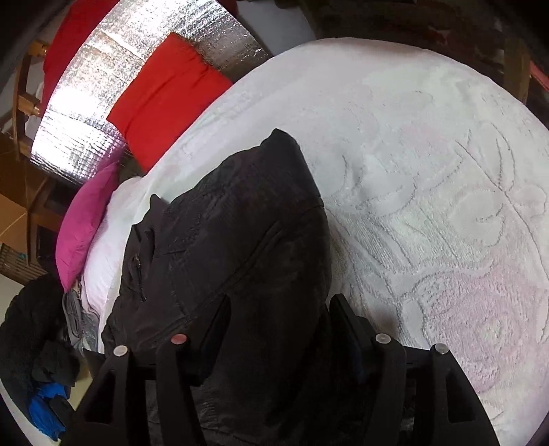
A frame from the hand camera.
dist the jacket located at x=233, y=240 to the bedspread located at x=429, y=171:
0.149 m
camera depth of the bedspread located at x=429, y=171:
0.118 m
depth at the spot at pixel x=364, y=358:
0.067 m
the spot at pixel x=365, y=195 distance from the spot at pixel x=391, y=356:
0.114 m
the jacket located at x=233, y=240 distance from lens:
0.135 m
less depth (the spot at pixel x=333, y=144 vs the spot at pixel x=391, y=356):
the spot at pixel x=391, y=356
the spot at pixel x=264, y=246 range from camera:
0.123 m
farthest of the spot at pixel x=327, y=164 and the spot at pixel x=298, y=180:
the spot at pixel x=327, y=164
